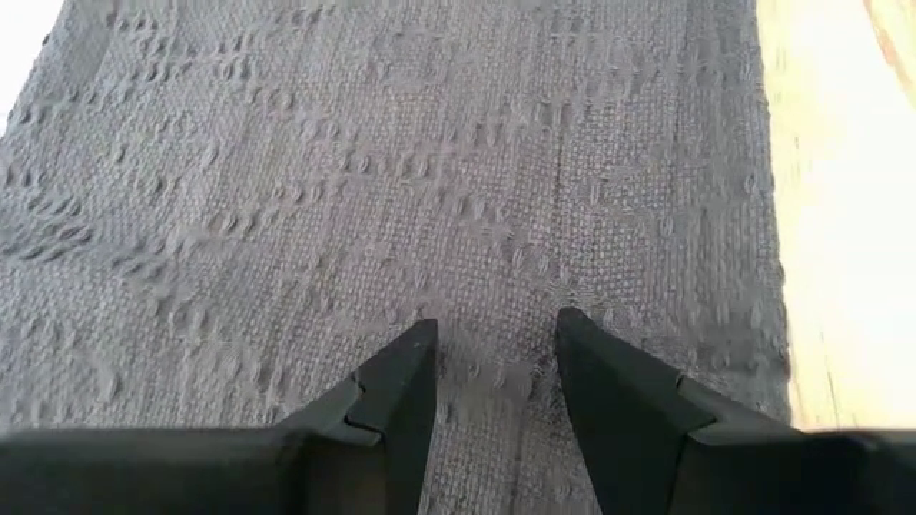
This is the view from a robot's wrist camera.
How far back from the lens is the textured weave? Roughly is fine. approximately 127 mm
How much should the hand move in the plane at right angles to the fingers to point right at the textured weave? Roughly is fine. 53 mm to the left and 35 mm up
